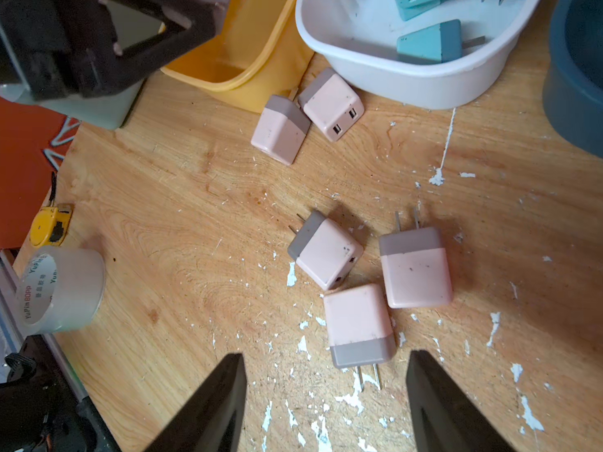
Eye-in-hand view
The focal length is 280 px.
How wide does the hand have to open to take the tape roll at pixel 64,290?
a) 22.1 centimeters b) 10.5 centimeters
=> b) 10.5 centimeters
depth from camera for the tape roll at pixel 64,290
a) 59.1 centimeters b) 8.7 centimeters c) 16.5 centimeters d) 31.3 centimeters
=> d) 31.3 centimeters
